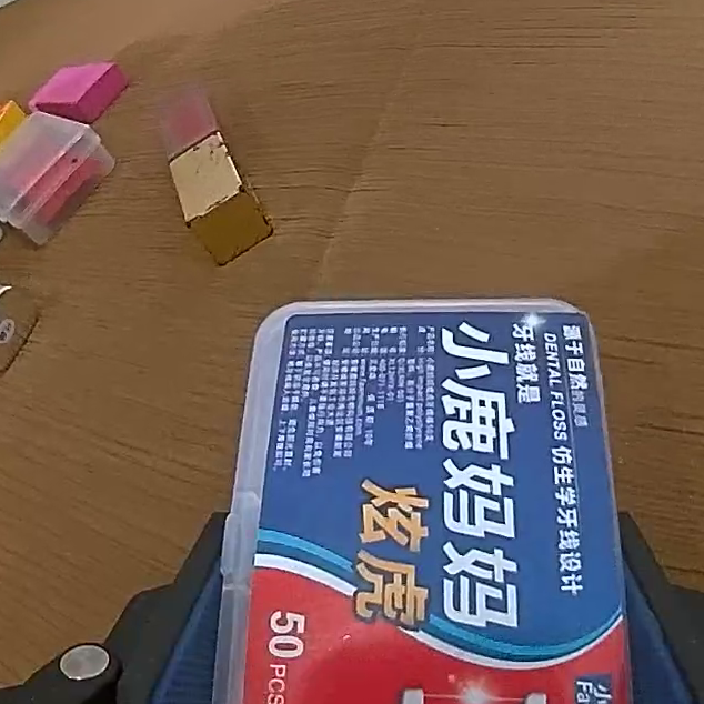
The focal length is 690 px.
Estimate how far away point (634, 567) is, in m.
0.10
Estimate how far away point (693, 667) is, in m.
0.07
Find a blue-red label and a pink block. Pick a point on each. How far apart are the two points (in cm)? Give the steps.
Blue-red label: at (438, 626), depth ≈ 9.1 cm
Pink block: at (80, 90), depth ≈ 29.4 cm
Difference in the image plane ≈ 23.7 cm
Depth difference = 29.4 - 9.1 = 20.3 cm
Straight-line distance = √(difference in the image plane² + depth difference²) = √(23.7² + 20.3²) = 31.2 cm
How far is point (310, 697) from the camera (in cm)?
8.6
